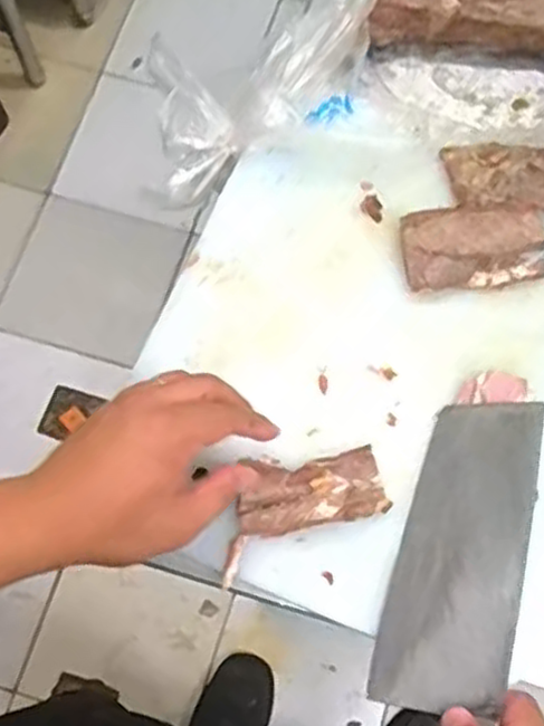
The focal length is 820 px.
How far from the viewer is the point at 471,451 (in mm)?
564

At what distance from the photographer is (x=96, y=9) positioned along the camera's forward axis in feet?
5.869

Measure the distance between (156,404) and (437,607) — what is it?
224 millimetres

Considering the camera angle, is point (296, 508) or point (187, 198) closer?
point (296, 508)

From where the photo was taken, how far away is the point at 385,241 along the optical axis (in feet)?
2.097

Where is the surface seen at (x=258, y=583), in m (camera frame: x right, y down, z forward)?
(-0.009, 0.156, 0.567)

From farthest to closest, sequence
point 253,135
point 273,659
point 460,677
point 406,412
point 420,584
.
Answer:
point 273,659 → point 253,135 → point 406,412 → point 420,584 → point 460,677

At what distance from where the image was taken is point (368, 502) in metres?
0.557

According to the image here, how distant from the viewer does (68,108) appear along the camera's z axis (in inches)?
71.57

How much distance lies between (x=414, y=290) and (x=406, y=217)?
57 mm

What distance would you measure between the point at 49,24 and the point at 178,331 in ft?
4.581

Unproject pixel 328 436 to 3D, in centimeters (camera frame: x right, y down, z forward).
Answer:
(4.2, 5.3, 59.1)

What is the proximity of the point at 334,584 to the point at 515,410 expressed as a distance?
0.174 m

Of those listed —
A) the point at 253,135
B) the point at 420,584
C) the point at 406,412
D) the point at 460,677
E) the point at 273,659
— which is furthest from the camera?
the point at 273,659

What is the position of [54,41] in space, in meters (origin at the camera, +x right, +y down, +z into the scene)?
(-0.456, -0.671, 1.797)

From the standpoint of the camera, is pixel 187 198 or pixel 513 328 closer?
pixel 513 328

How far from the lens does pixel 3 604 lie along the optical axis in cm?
138.2

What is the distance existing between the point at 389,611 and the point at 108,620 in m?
0.961

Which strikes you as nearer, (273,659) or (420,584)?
(420,584)

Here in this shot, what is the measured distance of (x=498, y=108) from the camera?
0.712m

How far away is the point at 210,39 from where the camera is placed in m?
1.809

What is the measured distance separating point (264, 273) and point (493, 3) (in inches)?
12.11

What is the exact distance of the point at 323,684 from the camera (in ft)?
4.375
